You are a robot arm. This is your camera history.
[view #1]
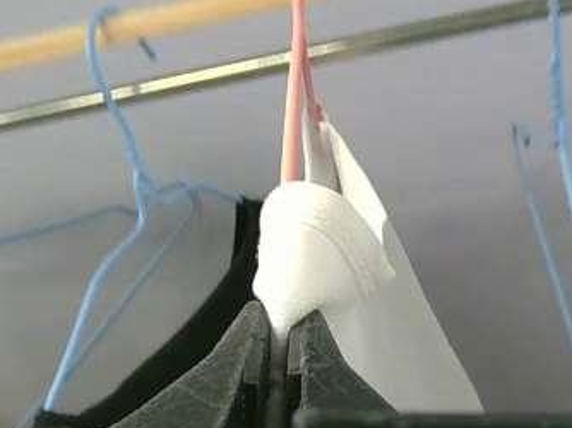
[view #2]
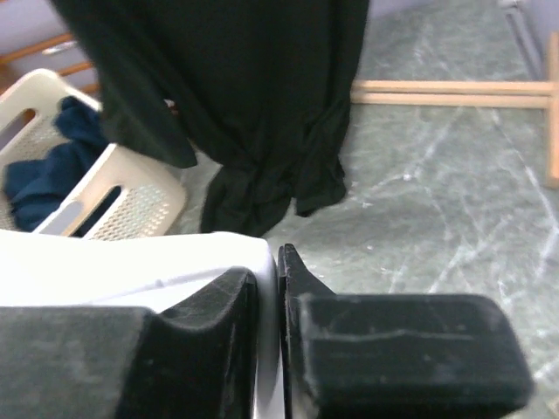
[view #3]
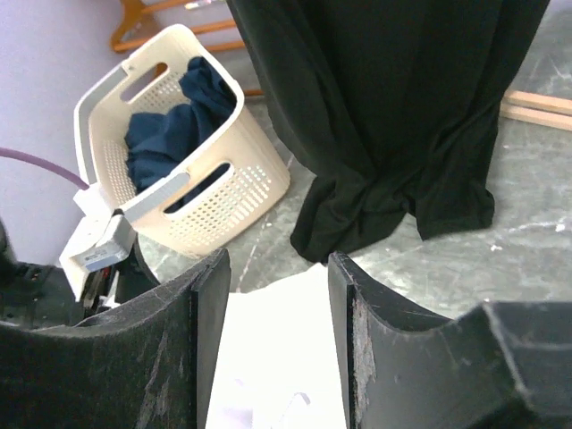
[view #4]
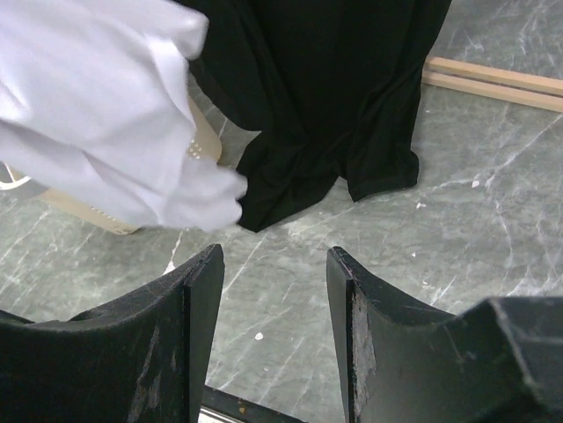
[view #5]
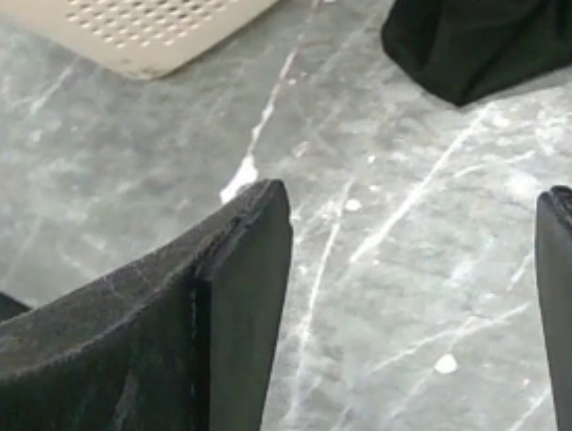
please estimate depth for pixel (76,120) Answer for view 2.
Depth: 61.9 cm.
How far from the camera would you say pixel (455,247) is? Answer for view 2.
It's roughly 44.5 cm from the lens.
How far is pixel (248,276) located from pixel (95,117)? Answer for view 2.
~64.3 cm
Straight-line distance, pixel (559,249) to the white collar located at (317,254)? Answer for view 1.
My estimate is 55.8 cm.
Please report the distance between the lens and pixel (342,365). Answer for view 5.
It's 46.2 cm away.
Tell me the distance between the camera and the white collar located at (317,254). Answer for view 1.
The white collar located at (317,254) sits about 15.0 cm away.
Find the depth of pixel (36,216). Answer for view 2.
Its depth is about 54.5 cm.
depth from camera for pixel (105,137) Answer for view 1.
Estimated at 56.0 cm.
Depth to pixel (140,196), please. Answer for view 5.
Pixel (140,196) sits about 56.4 cm away.
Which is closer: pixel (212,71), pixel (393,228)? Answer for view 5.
Closer: pixel (393,228)
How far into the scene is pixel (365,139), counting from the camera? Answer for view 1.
Estimated at 58.7 cm.
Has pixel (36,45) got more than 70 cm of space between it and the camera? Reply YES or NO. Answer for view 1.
NO
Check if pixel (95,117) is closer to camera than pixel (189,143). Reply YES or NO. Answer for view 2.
NO
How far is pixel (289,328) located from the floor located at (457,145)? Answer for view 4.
About 33.0 cm.
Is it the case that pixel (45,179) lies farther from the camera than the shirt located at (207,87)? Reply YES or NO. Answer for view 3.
YES
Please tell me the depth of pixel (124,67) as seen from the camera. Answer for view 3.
66.8 cm, roughly.
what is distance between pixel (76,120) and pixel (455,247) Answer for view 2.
66.1 cm or so.
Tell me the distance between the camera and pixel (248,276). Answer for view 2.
It's roughly 10.2 cm from the lens.
